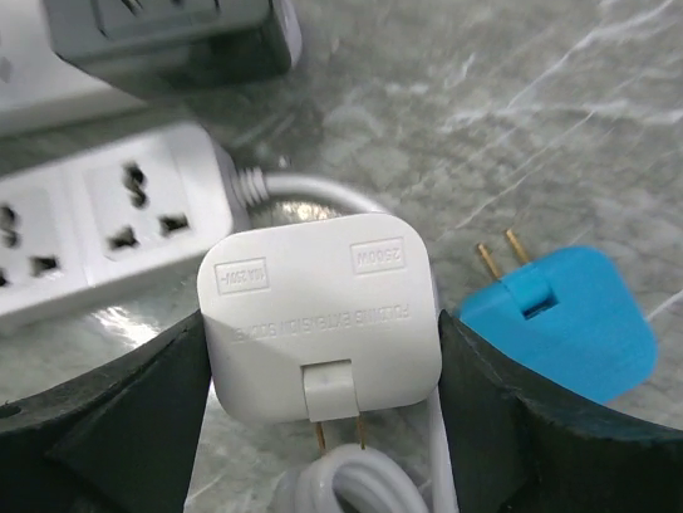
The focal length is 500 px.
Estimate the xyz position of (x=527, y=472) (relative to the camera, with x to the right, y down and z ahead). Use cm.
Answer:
(2.7, 3.1, 7.1)

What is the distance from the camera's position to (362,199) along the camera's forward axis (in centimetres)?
20.0

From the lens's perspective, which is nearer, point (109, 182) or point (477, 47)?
point (109, 182)

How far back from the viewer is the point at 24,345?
0.20 meters

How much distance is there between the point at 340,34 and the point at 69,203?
0.13 meters

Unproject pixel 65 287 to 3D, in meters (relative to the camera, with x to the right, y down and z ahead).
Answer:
(-0.099, 0.011, 0.176)

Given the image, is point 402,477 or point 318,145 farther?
point 318,145

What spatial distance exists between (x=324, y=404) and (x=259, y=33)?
0.10 m

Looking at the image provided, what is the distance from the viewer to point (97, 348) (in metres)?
0.20

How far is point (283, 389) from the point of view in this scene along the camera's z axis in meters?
0.14

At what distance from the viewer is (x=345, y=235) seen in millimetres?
135

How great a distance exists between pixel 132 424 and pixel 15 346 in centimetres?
15.1

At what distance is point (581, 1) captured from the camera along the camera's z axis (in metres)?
0.21

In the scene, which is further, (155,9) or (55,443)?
(155,9)

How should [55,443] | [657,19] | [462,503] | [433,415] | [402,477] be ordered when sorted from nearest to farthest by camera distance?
1. [55,443]
2. [462,503]
3. [402,477]
4. [433,415]
5. [657,19]

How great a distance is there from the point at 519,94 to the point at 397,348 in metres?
0.13

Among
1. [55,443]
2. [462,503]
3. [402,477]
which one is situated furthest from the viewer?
[402,477]

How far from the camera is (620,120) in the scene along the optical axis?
207 mm

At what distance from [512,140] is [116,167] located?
6.19 inches

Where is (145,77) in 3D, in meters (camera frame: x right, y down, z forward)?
(-0.061, -0.055, 0.153)

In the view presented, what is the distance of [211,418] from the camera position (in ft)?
0.65

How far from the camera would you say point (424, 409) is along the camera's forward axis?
196 millimetres

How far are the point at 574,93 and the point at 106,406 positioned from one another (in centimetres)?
21.0
